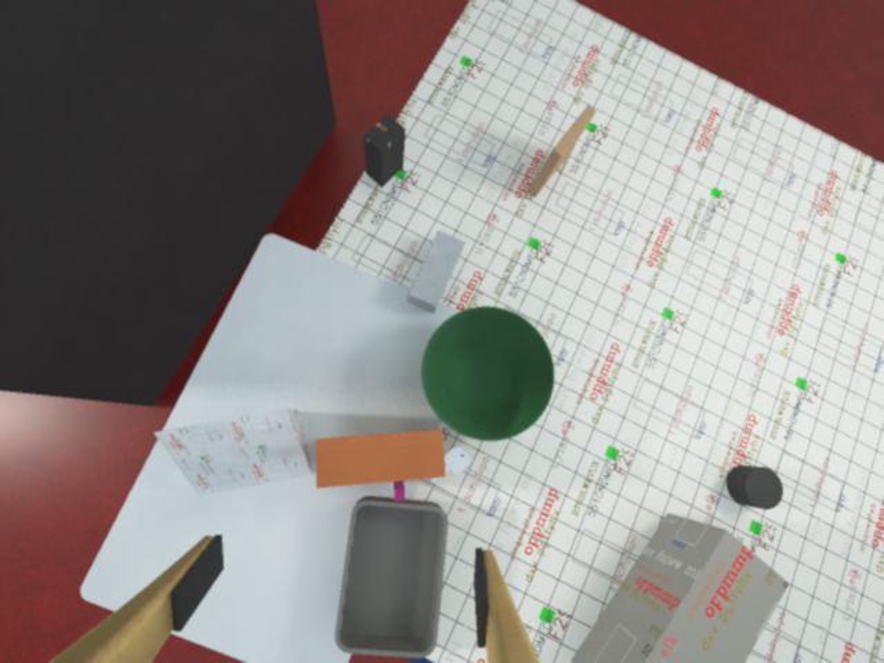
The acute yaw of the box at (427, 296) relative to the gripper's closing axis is 69 deg.
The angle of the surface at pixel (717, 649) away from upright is 90 deg.
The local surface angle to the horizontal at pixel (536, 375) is 68 deg.
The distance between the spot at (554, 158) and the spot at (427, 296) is 0.203 meters.
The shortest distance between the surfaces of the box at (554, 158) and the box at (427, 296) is 0.117 meters.
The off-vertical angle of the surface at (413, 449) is 90 deg.
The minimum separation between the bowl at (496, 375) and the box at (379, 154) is 0.189 meters.
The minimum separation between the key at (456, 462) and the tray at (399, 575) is 0.019 meters.
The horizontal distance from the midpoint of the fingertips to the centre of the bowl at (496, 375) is 0.152 meters.
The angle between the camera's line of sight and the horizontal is 77 deg.
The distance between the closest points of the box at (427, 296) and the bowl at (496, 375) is 0.028 meters.
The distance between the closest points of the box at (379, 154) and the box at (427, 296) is 0.092 meters.
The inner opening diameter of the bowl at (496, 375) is 0.133 meters.
